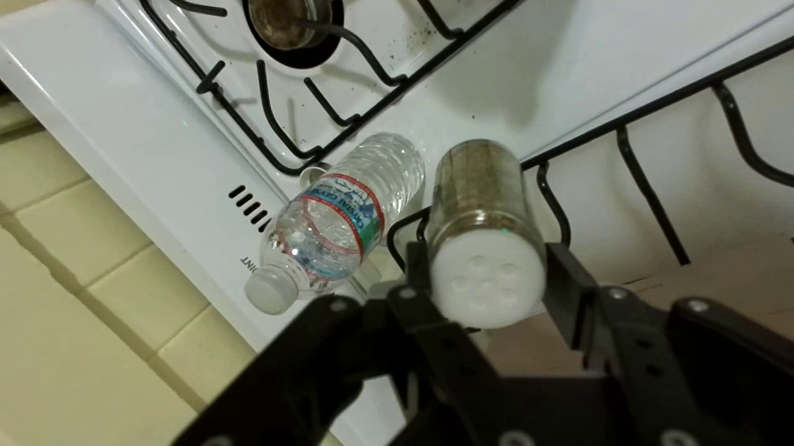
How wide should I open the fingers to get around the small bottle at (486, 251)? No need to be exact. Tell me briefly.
Around 4 cm across.
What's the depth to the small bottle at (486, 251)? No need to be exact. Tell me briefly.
15 cm or so.
